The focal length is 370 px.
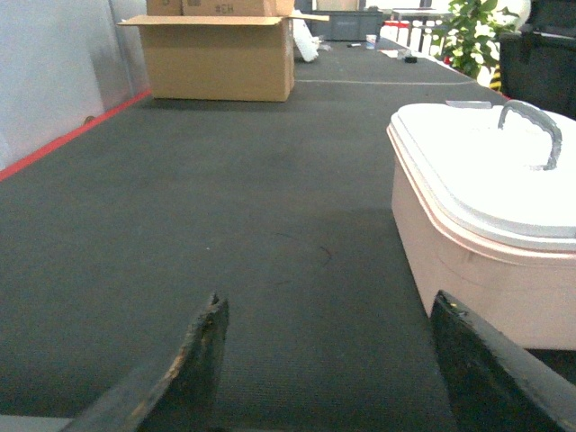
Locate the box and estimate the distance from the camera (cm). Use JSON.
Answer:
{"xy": [468, 262], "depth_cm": 29.1}

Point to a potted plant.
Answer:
[468, 36]

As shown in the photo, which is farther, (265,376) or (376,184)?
(376,184)

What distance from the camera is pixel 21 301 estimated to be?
42.3cm

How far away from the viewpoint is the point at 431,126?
44.6 centimetres

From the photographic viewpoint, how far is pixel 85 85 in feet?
3.29

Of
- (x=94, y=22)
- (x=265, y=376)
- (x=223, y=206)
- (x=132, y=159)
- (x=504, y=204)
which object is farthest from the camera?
(x=94, y=22)

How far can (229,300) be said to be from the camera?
0.42m

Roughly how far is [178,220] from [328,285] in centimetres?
27.1

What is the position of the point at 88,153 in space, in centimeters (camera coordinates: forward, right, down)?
(81.6, -46.3, -16.0)

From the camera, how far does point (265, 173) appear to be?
2.366 ft

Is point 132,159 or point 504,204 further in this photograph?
point 132,159

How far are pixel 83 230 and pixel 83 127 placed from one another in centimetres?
55.7

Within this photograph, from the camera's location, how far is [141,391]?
0.06 m

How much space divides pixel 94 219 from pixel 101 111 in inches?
25.53

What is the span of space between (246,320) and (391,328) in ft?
0.51

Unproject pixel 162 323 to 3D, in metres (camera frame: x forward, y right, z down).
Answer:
(0.396, -0.144, 0.109)

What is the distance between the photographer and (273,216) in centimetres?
58.2

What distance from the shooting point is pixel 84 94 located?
1.00 m
